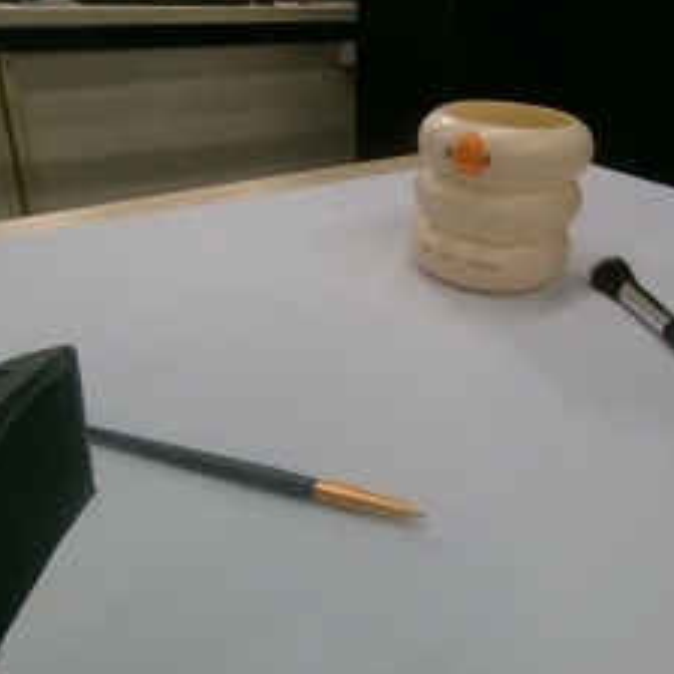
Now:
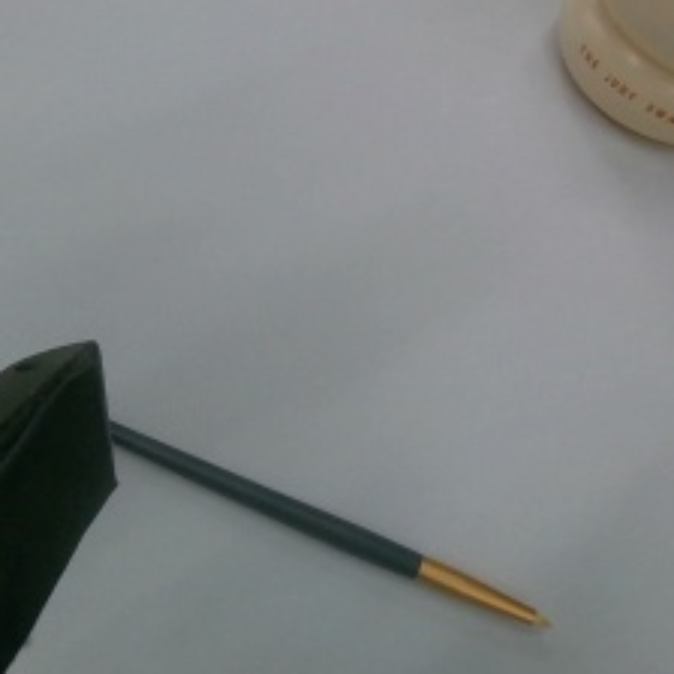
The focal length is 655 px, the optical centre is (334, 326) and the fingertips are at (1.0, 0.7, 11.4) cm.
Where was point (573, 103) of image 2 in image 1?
[428, 283]
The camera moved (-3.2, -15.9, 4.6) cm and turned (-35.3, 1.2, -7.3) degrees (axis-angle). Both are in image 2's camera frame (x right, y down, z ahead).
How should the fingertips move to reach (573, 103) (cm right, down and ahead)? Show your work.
In image 1: (428, 283)
Lens distortion: small
Without the rotation = (428, 283) rotated by (35.3, -1.2, 7.3) degrees = (475, -186)
Parallax in y = -186 - 103 = -289 px
Pixels from centre = -186 - 326 = -512 px
Depth = (focal length * move down - pixels from centre * move ahead) / parallax = (655 * (-15.9) - (-512) * 4.6) / (-289) = (-10414.5 - (-2355.2)) / (-289) = -8059.3 / (-289) = 27.9 cm
Right of the camera = (x - centre x) * depth / focal length = (573 - 334) * 27.9 / 655 = 10.2 cm
Down from the camera = (y - centre y) * depth / focal length = (103 - 326) * 27.9 / 655 = -9.5 cm
From the fingertips = (right, down, depth) - fingertips = (10.2, -9.5, 27.9) - (1.0, 0.7, 11.4) = (9.2, -10.2, 16.5) cm
Between the fingers? no
